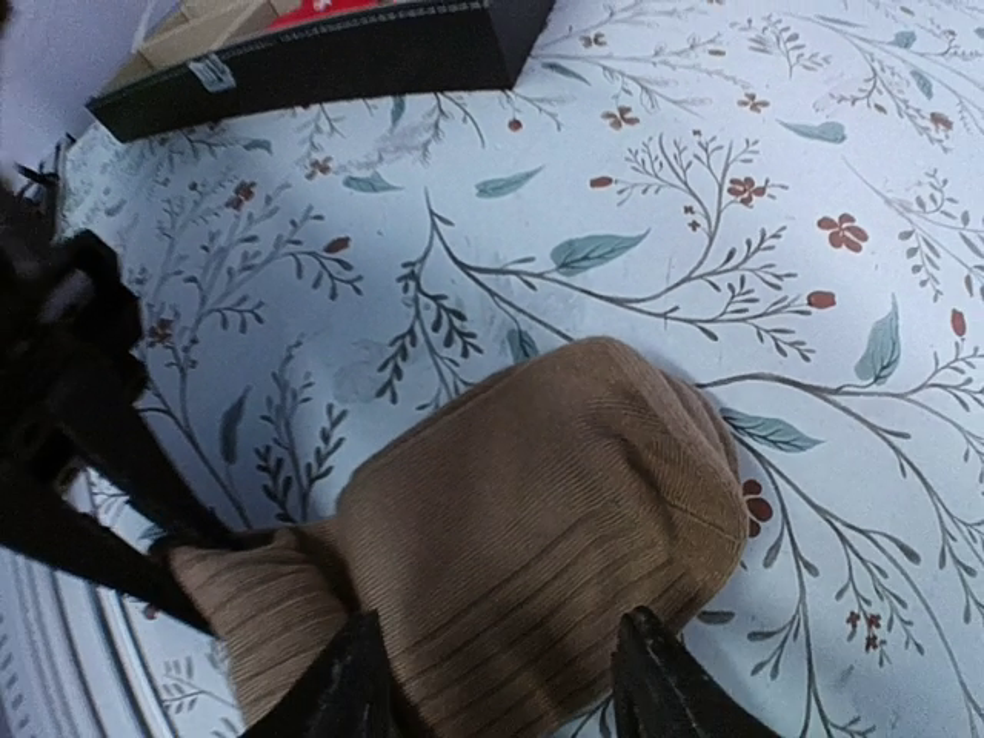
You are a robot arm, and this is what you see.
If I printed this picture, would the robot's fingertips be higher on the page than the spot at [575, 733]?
yes
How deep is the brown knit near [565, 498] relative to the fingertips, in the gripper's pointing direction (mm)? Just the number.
31
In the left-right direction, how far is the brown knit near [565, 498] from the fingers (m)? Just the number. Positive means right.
+0.015
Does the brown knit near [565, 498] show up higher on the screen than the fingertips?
yes
